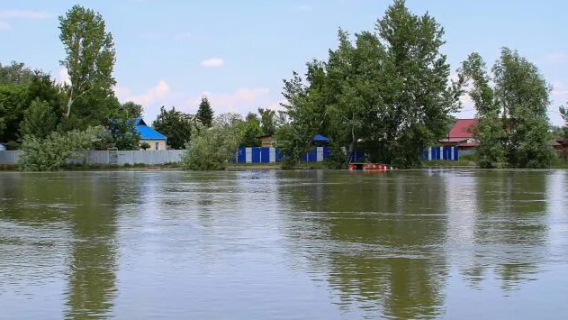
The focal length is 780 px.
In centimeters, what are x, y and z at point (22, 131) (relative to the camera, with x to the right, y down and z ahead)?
(-2415, -266, 7207)

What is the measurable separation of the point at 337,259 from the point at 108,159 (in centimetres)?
6654

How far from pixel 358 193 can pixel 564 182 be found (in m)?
15.9

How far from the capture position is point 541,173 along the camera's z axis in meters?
62.5

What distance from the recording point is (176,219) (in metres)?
21.1

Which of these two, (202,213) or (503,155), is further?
(503,155)

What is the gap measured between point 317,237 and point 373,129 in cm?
5873

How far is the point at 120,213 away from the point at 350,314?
15354 millimetres

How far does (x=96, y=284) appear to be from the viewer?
11016mm

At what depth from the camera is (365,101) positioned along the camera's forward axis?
72784 millimetres

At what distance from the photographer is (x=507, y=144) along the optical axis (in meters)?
77.4

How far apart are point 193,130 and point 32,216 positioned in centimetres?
5561

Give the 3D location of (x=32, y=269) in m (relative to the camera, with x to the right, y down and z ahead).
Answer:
(-3.97, 1.74, 12.28)

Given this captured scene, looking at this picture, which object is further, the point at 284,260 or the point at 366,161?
the point at 366,161

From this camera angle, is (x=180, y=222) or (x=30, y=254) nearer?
(x=30, y=254)

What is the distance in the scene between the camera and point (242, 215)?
73.0 feet

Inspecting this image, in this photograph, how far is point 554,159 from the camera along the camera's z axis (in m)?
78.1

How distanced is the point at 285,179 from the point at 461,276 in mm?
38754

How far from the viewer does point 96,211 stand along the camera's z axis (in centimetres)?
2418

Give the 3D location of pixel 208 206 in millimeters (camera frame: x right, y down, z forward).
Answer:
(-2493, 1546, 25684)

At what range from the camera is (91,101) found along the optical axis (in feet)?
252

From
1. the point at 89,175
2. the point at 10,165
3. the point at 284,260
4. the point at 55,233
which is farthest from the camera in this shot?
the point at 10,165

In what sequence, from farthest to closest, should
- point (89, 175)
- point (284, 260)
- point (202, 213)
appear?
point (89, 175)
point (202, 213)
point (284, 260)
